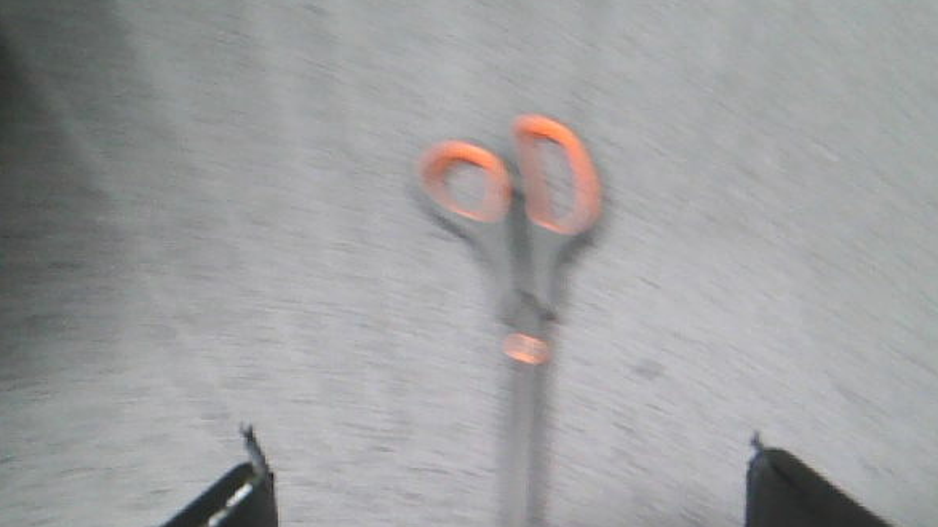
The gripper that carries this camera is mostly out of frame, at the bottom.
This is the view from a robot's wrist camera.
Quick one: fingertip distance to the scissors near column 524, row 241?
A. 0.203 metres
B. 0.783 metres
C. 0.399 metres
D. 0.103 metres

A

